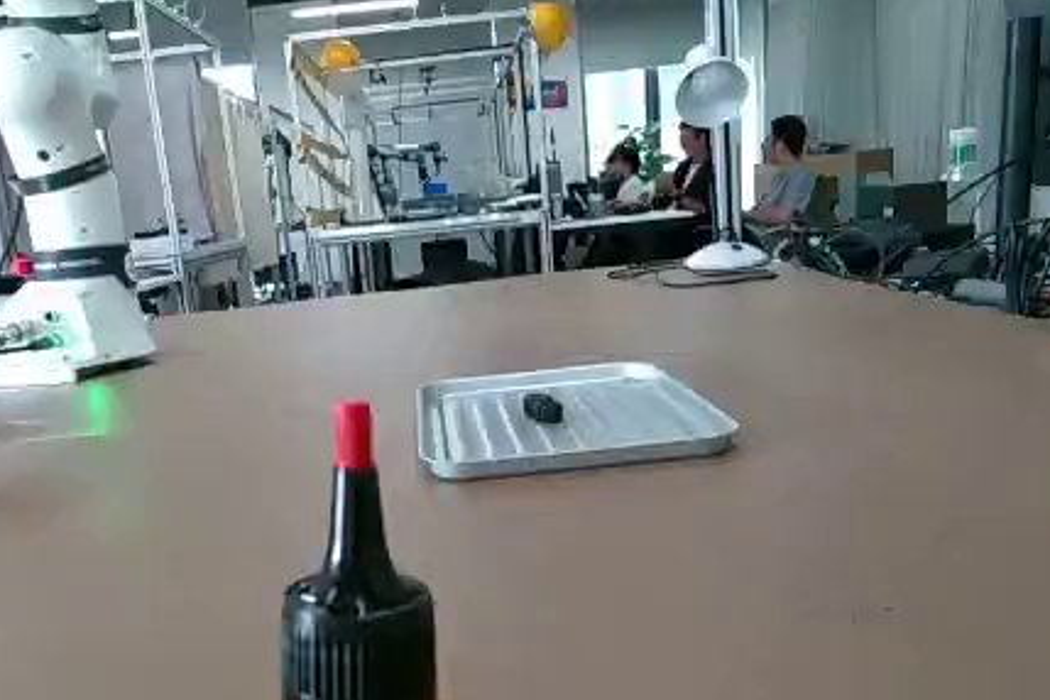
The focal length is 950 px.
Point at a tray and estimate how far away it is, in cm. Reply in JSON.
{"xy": [632, 414], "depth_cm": 67.5}
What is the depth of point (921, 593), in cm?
36.7
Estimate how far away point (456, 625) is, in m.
0.382
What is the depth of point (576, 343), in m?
1.012
